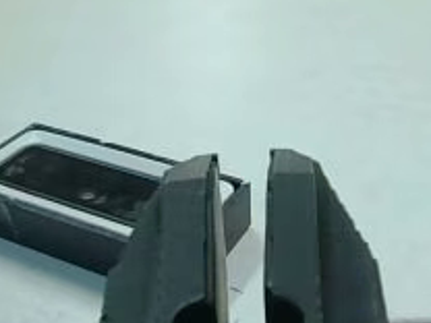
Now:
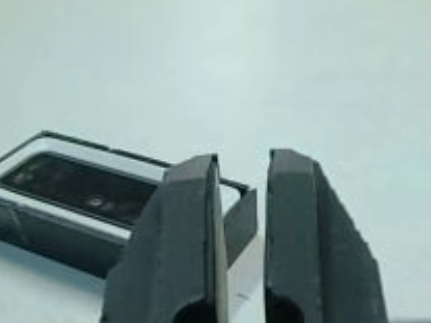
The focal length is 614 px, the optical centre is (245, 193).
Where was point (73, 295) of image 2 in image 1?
[66, 289]
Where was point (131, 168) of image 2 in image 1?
[123, 162]
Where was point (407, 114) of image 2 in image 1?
[398, 108]
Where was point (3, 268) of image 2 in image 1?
out of view
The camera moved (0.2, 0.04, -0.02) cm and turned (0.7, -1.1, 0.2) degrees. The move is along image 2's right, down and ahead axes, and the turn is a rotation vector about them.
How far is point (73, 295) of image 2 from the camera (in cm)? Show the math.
Same point in image 1: (66, 289)
Lens distortion: small
With the camera's turn undone = (66, 289) rotated by (-0.7, 1.1, -0.2) degrees = (79, 297)
Shift in x = 79 - 73 = 6 px, too small to triangulate
Estimated depth ~ 21.5 cm
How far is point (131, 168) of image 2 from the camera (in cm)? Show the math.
Same point in image 1: (123, 162)
Lens distortion: small
With the camera's turn undone = (123, 162) rotated by (-0.7, 1.1, -0.2) degrees = (135, 170)
Shift in x = 135 - 131 = 4 px, too small to triangulate
Estimated depth ~ 24.1 cm
